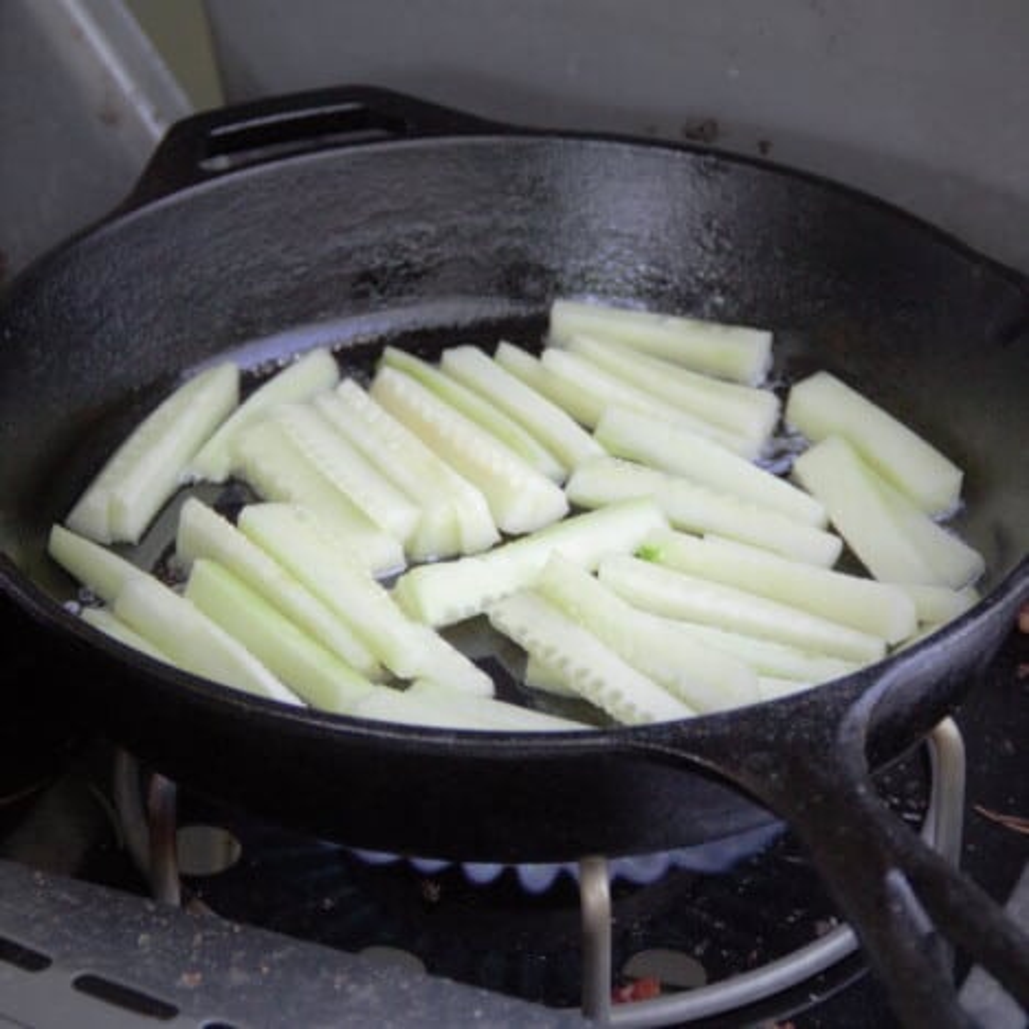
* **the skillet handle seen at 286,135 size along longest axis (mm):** 101
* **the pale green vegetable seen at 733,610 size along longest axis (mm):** 75
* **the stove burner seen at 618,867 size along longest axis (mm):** 104
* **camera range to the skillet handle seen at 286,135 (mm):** 751
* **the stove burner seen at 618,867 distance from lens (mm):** 599
